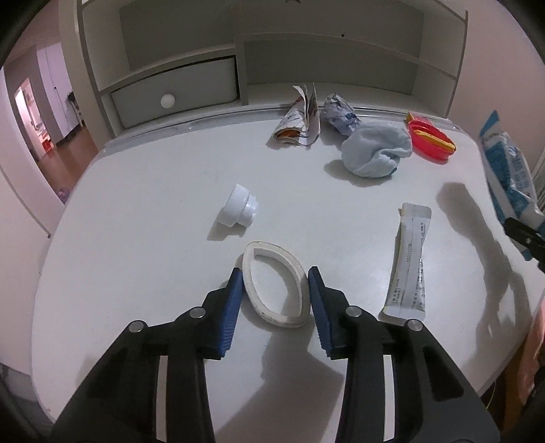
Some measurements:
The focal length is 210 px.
What depth would a depth sensor at the camera report for the crumpled wrapper seen at (301, 119)?
Somewhere near 0.218 meters.

What distance is the white cap seen at (238, 205) from the camera at?
Around 0.140 meters.

The drawer seen at (174, 92) or the white table seen at (153, 204), farther from camera?
The drawer, I'd say.

What's the depth of the crumpled paper ball seen at (339, 112) in this frame?
It's 0.216 meters away.

Is the red lid seen at (431, 141) farther from the camera than the long white sachet seen at (410, 266)? Write 1 for yes and 0 for no.
1

Please tell me the depth of the surface at (102, 151) as seen from the camera.
Close to 0.262 meters.

